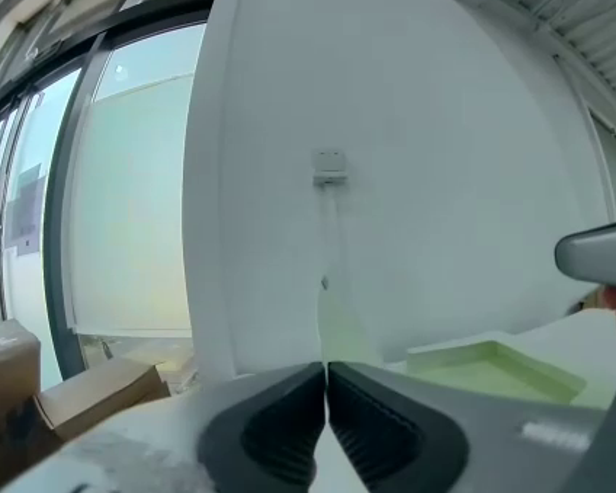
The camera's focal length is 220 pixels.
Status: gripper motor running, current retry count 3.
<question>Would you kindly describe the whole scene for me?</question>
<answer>This is a bright indoor space with a large white wall that has a small white fixture mounted on it. Dark-framed windows and brown cardboard boxes are on the left, while a shallow pale green tray sits on the right. The black fingertips of a gripper reach in from the bottom of the view.</answer>
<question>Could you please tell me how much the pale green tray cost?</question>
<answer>I'm sorry, but the photo can't tell me its price.</answer>
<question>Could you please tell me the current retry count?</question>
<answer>The retry count is 3.</answer>
<question>Tell me the distance from the viewpoint to the plain white wall at (459, 135).</question>
<answer>58 cm</answer>
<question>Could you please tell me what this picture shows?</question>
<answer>It shows a gripper's dark fingertips over a pale surface, with a pale green tray to the right, a white wall behind and tall windows on the left.</answer>
